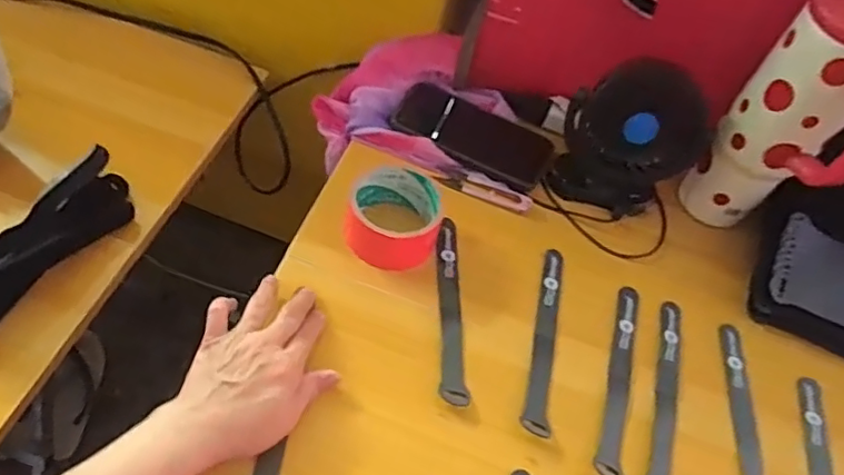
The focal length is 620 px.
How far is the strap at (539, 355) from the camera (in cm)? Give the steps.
Edges: (550, 249), (535, 436)
Real span ≈ 16.5 cm
Span in pixels = √((550 - 535)² + (436 - 249)²) = 188 px
Distance from the camera = focal length · real span / span in pixels = 620 · 16.5 / 188 = 54.4 cm
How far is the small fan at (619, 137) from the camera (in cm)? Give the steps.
Edges: (554, 193), (694, 79)
Real span ≈ 17.0 cm
Span in pixels = √((694 - 554)² + (193 - 79)²) = 181 px
Distance from the camera = focal length · real span / span in pixels = 620 · 17.0 / 181 = 58.2 cm
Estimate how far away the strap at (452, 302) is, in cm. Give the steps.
Edges: (450, 219), (454, 407)
Real span ≈ 16.7 cm
Span in pixels = √((454 - 450)² + (407 - 219)²) = 188 px
Distance from the camera = focal length · real span / span in pixels = 620 · 16.7 / 188 = 55.1 cm
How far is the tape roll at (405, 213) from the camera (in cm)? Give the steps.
Edges: (393, 165), (393, 272)
Real span ≈ 9.8 cm
Span in pixels = 272 - 165 = 107 px
Distance from the camera = focal length · real span / span in pixels = 620 · 9.8 / 107 = 56.8 cm
